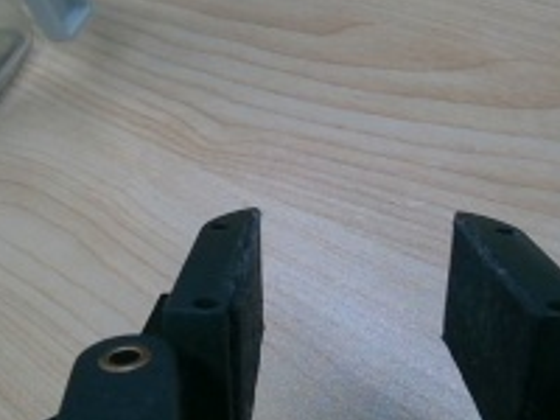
How much farther into the scene does point [306, 413] lie than point [547, 390]?
Answer: 95 mm
Depth reading at point [278, 295]?
Answer: 199 mm
Work out how far point [74, 390] is from the camera's viewpoint.
Answer: 66 mm
Estimate the distance from the camera to point [323, 77].
Answer: 271 mm
Estimate depth: point [270, 180].
Answer: 234 mm
I'd like the distance from the camera to point [331, 298].
Answer: 195 mm
What is the true 3D distance from point [331, 298] to point [270, 180]?
Answer: 59 mm
